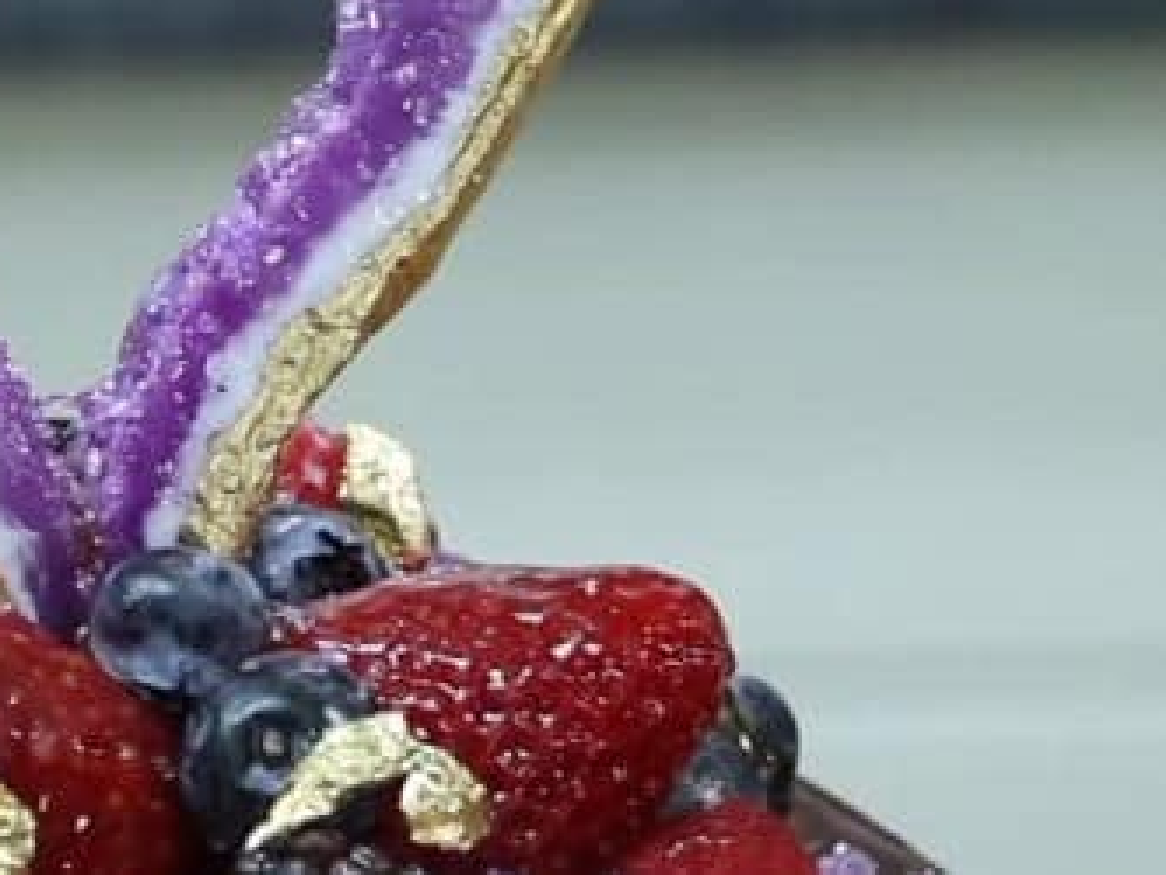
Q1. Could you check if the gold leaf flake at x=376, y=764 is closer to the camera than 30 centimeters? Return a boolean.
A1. false

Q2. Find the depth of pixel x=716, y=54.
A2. approx. 95.2 centimeters

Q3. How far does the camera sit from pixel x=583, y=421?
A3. approx. 97.4 centimeters

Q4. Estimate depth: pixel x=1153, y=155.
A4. approx. 96.9 centimeters

